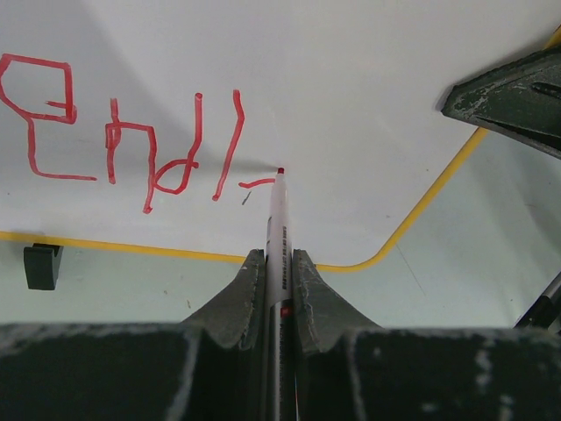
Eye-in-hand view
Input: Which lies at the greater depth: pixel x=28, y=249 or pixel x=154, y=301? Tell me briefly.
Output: Comparing pixel x=154, y=301 and pixel x=28, y=249, the more distant object is pixel x=154, y=301.
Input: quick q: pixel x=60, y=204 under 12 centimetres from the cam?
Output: no
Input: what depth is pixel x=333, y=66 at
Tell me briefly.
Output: Measured from the camera, pixel x=333, y=66 is 15.2 centimetres away.
